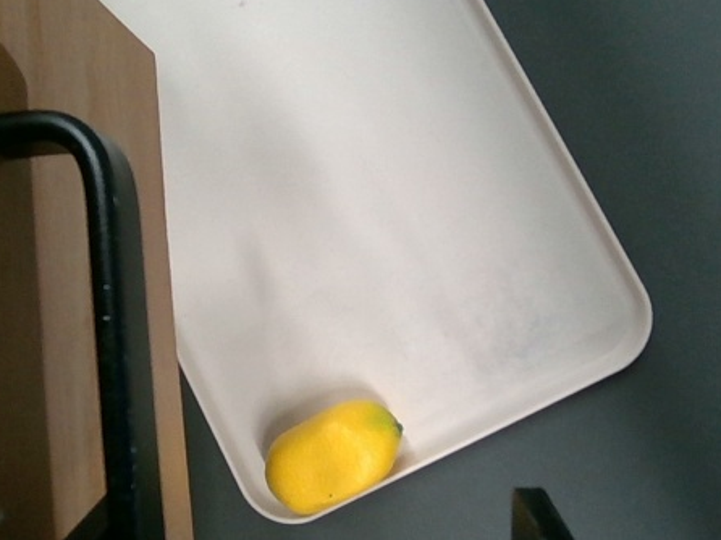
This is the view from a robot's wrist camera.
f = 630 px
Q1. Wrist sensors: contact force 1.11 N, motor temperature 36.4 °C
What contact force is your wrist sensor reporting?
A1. My wrist sensor is reporting a contact force of 1.11 N.

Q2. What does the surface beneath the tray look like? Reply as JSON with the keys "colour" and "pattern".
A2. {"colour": "dark grey", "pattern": "plain"}

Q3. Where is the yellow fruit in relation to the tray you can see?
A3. The yellow fruit is in the tray, near one of its corners.

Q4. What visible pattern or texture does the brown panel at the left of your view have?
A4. Wood grain

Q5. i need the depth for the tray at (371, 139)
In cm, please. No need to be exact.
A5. 39 cm

